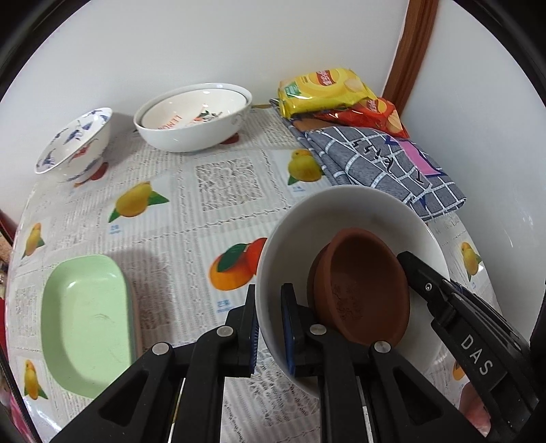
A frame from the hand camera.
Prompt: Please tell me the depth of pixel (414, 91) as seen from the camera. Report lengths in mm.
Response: 376 mm

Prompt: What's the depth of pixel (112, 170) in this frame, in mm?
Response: 270 mm

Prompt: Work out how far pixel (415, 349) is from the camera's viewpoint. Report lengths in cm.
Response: 9.5 cm

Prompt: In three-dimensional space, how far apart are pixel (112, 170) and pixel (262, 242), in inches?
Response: 11.4 in

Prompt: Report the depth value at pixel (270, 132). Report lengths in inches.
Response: 13.5 in

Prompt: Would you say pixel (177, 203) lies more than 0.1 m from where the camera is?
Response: Yep

